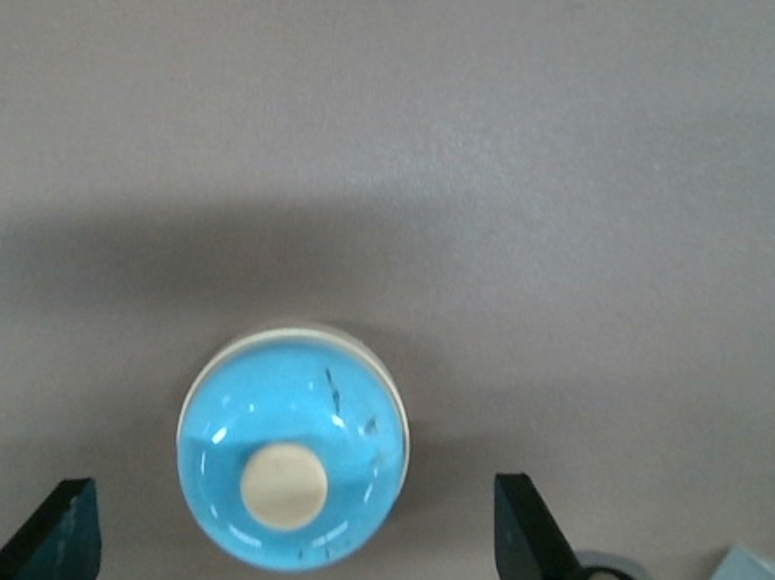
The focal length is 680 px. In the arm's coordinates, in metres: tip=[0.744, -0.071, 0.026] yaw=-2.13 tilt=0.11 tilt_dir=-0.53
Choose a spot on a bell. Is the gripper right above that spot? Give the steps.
Bell: pixel (295, 448)
Where the gripper would land: (295, 488)
Gap right in the picture ≈ 0.000 m
Gap up in the picture ≈ 0.012 m
Picture right, in the arm's axes = (cos(yaw), sin(yaw)) = (cos(-2.13), sin(-2.13)) = (-0.531, -0.848)
Picture up, in the arm's axes = (-sin(yaw), cos(yaw)) = (0.848, -0.531)
Move = gap right · picture right + gap up · picture up = 0.000 · (-0.531, -0.848) + 0.012 · (0.848, -0.531) = (0.010, -0.006) m
New position = tip + move = (0.744, -0.071) + (0.010, -0.006) = (0.754, -0.077) m
Distance to move = √(0.010² + (-0.006)²) = 0.012 m
Lined up (within 0.02 m)? 0.012 < 0.02, so yes
